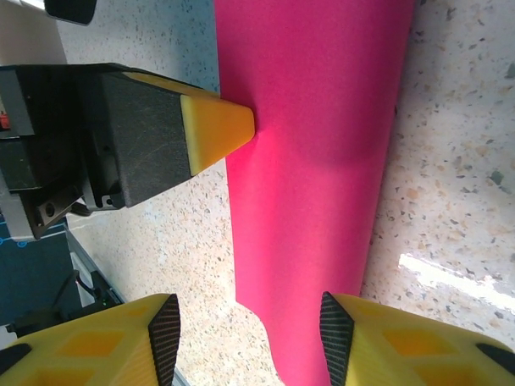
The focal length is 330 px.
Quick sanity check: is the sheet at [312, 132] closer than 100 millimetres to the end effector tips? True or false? true
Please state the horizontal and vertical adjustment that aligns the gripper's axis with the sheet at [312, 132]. 25 millimetres to the right, 32 millimetres up
